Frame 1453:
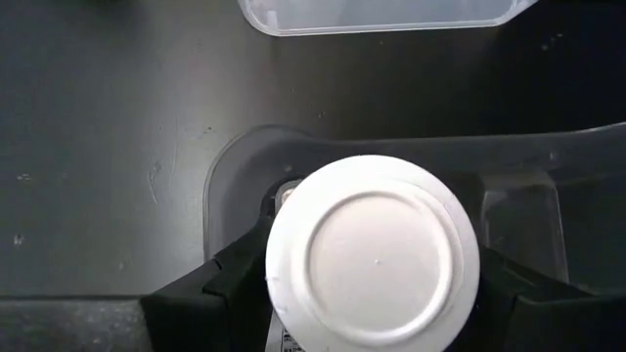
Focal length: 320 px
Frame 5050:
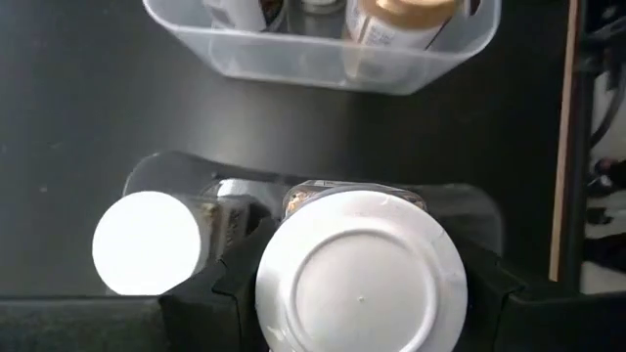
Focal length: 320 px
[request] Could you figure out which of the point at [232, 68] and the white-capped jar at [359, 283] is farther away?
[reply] the point at [232, 68]
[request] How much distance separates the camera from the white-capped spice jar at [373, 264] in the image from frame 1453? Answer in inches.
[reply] ~2.6 inches
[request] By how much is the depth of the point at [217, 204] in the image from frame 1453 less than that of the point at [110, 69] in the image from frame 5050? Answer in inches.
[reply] 2.5 inches
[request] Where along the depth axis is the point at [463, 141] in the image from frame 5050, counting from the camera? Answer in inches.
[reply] ~10.0 inches
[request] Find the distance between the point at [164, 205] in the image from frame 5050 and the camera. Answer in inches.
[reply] ~5.1 inches
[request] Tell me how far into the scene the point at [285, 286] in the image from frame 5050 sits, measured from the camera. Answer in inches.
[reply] ~2.6 inches
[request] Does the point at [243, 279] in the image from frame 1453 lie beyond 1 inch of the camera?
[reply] yes
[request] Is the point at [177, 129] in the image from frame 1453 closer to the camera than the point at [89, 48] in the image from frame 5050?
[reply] yes
